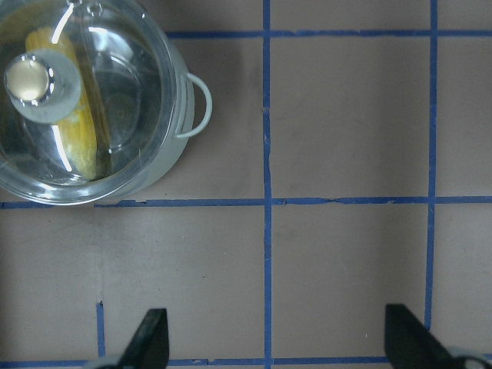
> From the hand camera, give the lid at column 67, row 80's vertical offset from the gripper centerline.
Up 135 millimeters.
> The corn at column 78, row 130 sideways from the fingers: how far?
Left 201 millimeters.
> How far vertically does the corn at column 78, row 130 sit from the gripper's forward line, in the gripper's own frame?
Up 91 millimeters.
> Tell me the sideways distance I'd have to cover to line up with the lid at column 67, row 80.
Left 181 millimeters.
